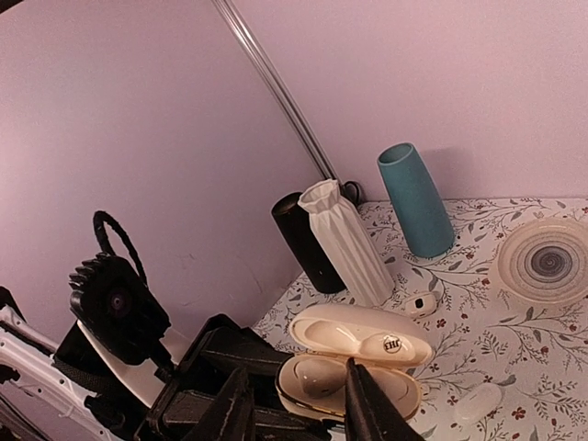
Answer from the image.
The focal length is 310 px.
Looking at this photo, what's the depth of point (311, 380), in centimetres? Use a full sentence.
=> Point (311, 380) has a depth from the camera of 9.9 centimetres.
What distance is point (111, 23) from the camera at, in centimetres? Use a full sentence.
=> Point (111, 23) lies at roughly 52.9 centimetres from the camera.
If I'm looking through this camera, how far away is point (281, 77), in centimetres? Use a full sentence.
=> Relative to the camera, point (281, 77) sits at a depth of 77.0 centimetres.
Would you say point (268, 421) lies more than 8 centimetres from where the camera is?
=> Yes.
